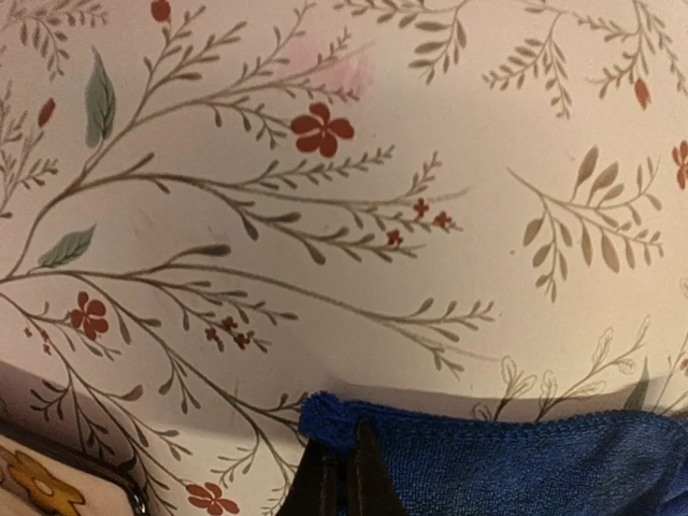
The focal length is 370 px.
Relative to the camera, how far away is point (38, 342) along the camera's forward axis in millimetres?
98

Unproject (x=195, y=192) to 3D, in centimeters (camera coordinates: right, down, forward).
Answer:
(-3.8, -1.6, 9.1)

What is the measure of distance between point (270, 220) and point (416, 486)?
8.9 cm

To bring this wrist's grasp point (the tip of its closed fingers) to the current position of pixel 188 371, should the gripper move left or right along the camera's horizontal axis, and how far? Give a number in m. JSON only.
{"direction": "left", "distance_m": 0.045}

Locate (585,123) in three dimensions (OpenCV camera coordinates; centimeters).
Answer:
(7.3, -3.8, 8.8)

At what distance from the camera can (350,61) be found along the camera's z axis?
86 mm

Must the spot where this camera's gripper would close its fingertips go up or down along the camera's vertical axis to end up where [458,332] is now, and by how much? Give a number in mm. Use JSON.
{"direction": "up", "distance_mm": 30}

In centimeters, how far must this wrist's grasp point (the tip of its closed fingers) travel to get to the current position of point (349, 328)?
3.2

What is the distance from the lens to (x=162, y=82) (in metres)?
0.087

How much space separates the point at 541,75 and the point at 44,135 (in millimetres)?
154

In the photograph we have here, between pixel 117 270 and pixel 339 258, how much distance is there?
65mm

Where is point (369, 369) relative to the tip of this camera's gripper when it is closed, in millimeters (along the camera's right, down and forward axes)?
(8, -20, 3)

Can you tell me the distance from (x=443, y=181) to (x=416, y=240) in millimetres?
17

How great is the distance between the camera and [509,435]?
0.310 feet

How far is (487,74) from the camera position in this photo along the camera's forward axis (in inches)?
3.40

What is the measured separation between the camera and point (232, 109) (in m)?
0.088

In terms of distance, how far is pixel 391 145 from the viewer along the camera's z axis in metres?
0.089

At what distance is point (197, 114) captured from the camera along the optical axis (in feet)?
0.290

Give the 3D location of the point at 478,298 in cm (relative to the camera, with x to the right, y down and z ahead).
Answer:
(3.8, 1.2, 9.4)

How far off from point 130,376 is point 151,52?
0.324 feet

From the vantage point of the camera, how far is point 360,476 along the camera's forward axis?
67 millimetres

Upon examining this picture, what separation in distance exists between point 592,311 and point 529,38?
85mm
